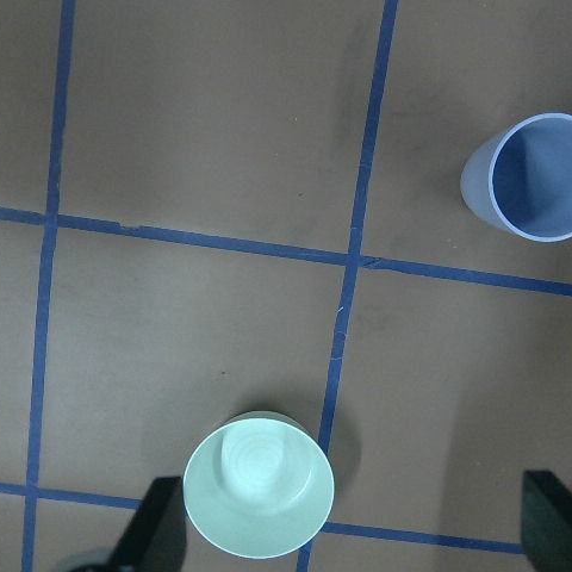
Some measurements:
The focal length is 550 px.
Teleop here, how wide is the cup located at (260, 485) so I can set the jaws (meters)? ~0.111 m.
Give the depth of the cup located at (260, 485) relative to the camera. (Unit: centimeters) ~47.1 cm.
